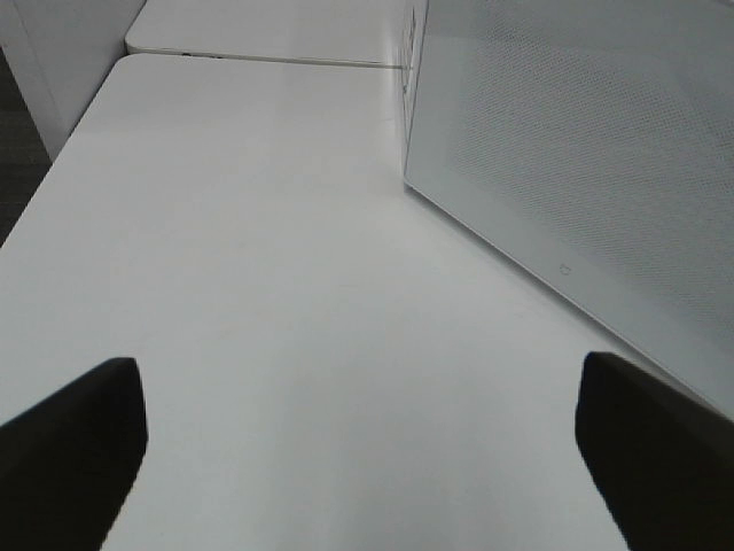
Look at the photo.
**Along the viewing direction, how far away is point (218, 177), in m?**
0.529 m

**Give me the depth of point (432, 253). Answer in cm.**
47.1 cm

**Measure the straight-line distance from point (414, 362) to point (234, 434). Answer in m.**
0.130 m

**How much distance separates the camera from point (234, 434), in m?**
0.361 m

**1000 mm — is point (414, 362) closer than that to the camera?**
yes

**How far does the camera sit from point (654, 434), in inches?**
3.7 in

